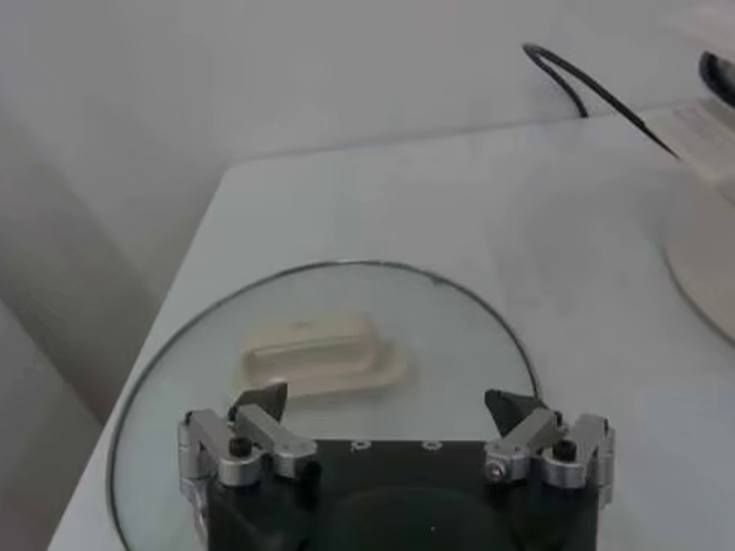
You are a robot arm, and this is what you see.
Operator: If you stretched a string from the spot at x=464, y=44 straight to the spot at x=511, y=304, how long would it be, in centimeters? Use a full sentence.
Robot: The segment joining the spot at x=464, y=44 and the spot at x=511, y=304 has a length of 33.1 cm.
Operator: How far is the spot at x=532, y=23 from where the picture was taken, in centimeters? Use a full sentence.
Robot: The spot at x=532, y=23 appears at a camera distance of 54.5 cm.
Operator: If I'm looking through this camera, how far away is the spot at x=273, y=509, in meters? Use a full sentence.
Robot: The range from the camera to the spot at x=273, y=509 is 0.137 m.
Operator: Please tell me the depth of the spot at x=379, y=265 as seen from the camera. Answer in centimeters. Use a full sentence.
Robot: The spot at x=379, y=265 lies at roughly 43.3 cm from the camera.
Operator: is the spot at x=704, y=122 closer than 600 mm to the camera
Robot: Yes.
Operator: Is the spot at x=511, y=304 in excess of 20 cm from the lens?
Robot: Yes.
